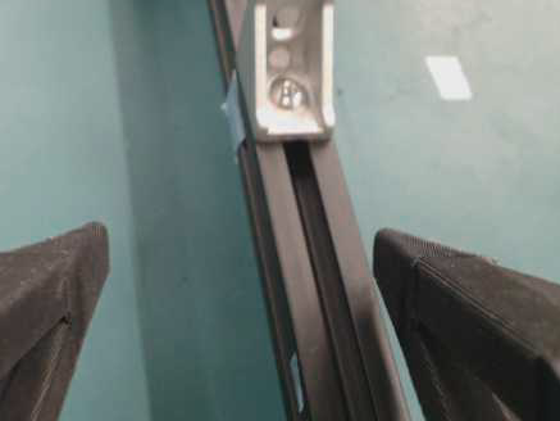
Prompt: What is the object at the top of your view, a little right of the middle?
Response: It is a silver metal corner bracket with a bolt in it.

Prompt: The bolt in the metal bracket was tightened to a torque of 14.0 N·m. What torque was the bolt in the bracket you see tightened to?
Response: 14.0 N·m

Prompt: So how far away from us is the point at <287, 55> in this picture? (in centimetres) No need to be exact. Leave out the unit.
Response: 20

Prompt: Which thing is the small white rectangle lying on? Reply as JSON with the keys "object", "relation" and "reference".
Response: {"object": "small white rectangle", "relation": "on", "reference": "green surface"}

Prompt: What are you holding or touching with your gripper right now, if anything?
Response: Nothing; the two dark fingers are open with a gap on each side.

